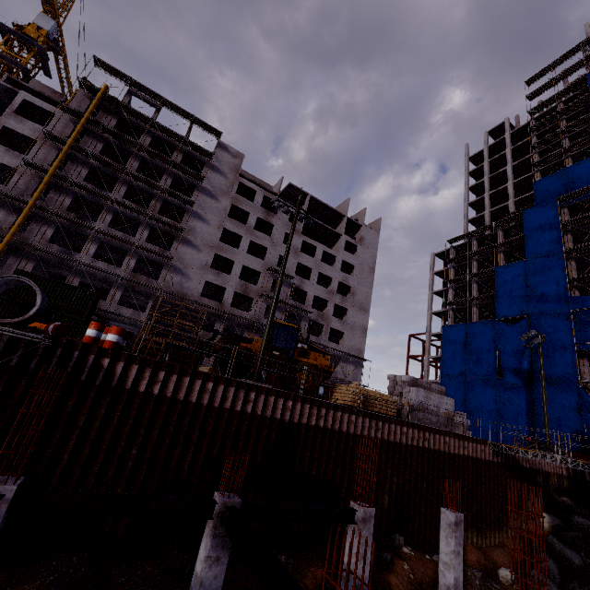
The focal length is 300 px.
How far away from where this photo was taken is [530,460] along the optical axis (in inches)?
922

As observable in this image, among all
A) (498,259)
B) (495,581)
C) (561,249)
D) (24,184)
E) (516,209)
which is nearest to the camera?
(495,581)

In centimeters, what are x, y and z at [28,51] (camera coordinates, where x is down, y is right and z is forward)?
(-3534, -3868, 4275)

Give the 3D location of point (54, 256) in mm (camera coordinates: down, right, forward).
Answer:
(-3899, -24473, 30062)

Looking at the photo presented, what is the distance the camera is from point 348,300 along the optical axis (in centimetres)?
4869

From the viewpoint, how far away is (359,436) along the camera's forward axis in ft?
51.7

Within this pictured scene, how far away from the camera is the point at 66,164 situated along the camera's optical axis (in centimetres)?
3247

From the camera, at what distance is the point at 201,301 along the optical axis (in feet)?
121

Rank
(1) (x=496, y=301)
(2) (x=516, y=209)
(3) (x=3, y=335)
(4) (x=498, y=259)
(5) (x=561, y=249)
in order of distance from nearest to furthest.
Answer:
(3) (x=3, y=335)
(5) (x=561, y=249)
(1) (x=496, y=301)
(4) (x=498, y=259)
(2) (x=516, y=209)

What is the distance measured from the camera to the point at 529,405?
3400 centimetres

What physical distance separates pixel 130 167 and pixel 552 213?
54247 mm

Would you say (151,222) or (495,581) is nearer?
(495,581)

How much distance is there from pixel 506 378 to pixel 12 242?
5649cm

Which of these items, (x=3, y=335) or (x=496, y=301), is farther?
(x=496, y=301)

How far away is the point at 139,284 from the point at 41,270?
10.8 metres

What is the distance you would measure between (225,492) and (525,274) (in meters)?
45.8

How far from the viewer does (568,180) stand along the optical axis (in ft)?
140

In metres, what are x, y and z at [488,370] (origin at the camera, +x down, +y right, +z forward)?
(9.97, 25.64, 39.16)

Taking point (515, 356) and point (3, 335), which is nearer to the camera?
point (3, 335)

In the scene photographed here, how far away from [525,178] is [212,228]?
2095 inches

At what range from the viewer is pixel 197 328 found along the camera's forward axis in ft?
45.0

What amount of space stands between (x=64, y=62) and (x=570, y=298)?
86077mm

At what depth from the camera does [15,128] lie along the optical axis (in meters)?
30.8
